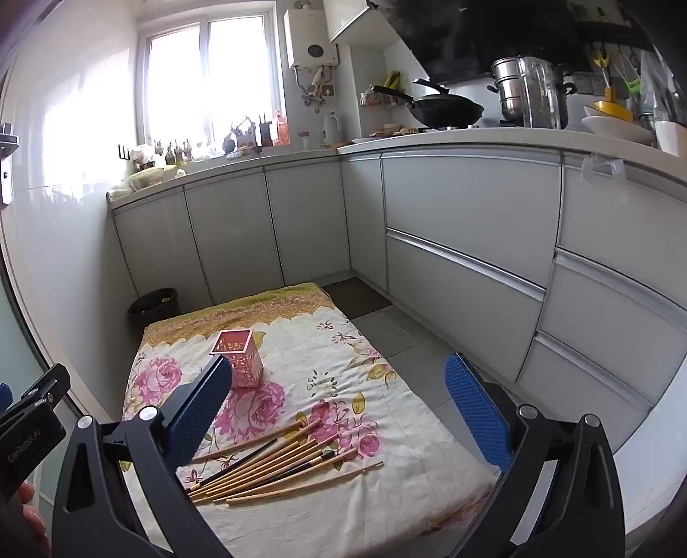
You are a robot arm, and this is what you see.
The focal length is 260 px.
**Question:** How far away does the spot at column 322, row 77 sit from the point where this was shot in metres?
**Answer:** 1.44 m.

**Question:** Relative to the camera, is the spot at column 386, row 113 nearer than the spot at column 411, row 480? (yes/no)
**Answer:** No.

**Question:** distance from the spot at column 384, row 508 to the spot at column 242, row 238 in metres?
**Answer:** 1.22 m.

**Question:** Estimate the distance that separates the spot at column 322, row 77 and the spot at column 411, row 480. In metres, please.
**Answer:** 2.08 m.

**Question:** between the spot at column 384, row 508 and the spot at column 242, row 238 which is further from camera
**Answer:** The spot at column 242, row 238.

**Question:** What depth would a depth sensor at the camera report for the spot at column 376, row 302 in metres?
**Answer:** 1.35 m.

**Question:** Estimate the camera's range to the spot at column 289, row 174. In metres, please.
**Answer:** 1.21 m.

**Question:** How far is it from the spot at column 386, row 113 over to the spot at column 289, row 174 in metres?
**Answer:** 0.86 m.

